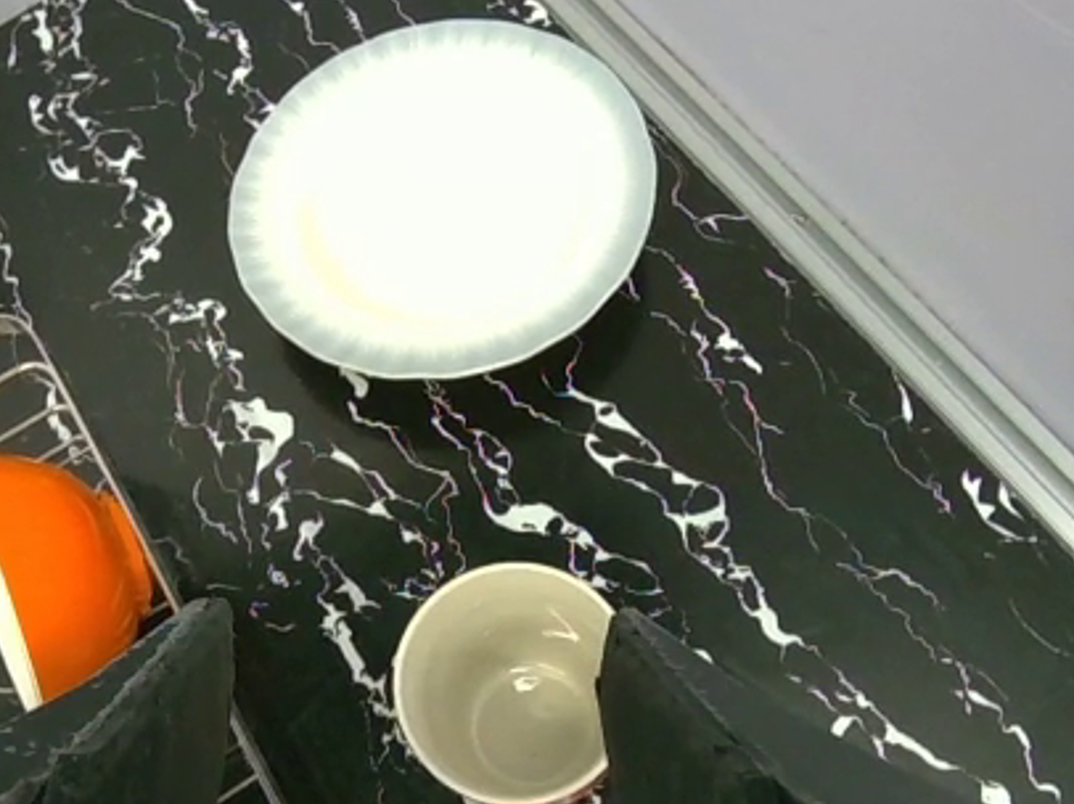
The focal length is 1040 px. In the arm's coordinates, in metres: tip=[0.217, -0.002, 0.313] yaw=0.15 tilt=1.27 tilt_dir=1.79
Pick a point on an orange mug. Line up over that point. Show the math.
Orange mug: at (506, 688)
Going straight down, the gripper lands at: (536, 798)
Offset right in the image ≈ -0.013 m
Offset up in the image ≈ 0.042 m
Image right, in the arm's axes = (cos(yaw), sin(yaw)) = (cos(0.15), sin(0.15)) = (0.989, 0.149)
Image up, in the arm's axes = (-sin(yaw), cos(yaw)) = (-0.149, 0.989)
Move = offset right · image right + offset up · image up = -0.013 · (0.989, 0.149) + 0.042 · (-0.149, 0.989) = (-0.019, 0.040) m
Goal = tip + move = (0.217, -0.002) + (-0.019, 0.040) = (0.198, 0.038) m
Distance to move = √((-0.019)² + 0.040²) = 0.044 m
Lined up before moving (within 0.02 m)? 0.044 ≥ 0.02, so no
